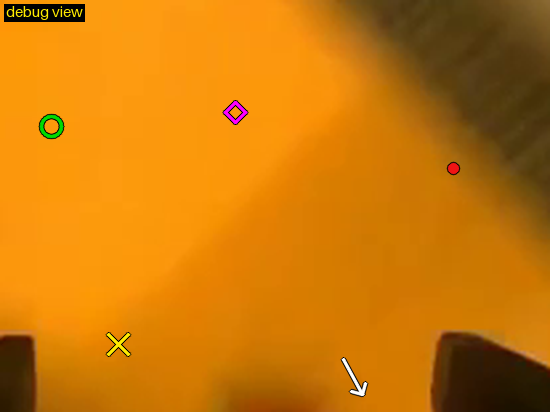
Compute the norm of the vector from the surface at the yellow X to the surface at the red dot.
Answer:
~11.0 cm
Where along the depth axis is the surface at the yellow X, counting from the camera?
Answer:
~25.9 cm
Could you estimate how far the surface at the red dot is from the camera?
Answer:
~25.3 cm
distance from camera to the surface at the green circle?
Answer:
~25.1 cm
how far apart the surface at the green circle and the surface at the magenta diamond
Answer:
~5.5 cm
